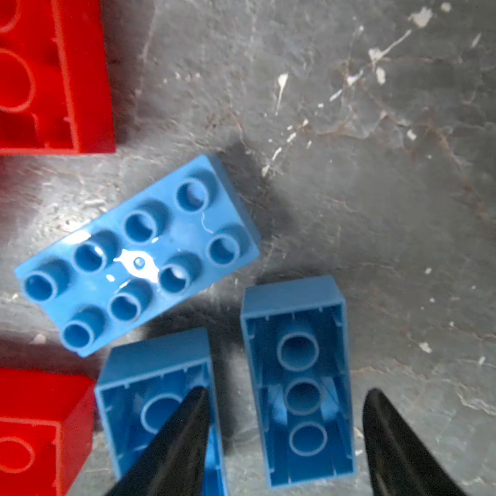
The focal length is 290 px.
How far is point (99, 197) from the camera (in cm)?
9.8
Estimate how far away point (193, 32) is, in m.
0.09
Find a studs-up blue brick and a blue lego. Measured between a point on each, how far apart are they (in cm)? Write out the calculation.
Studs-up blue brick: pixel (179, 236), depth ≈ 8.4 cm
Blue lego: pixel (150, 372), depth ≈ 9.2 cm
Offset across the image ≈ 4.2 cm
Depth offset = 9.2 - 8.4 = 0.8 cm
Distance = √(offset across the image² + depth offset²) = √(4.2² + 0.8²) = 4.3 cm
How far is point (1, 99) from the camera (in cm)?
7.1
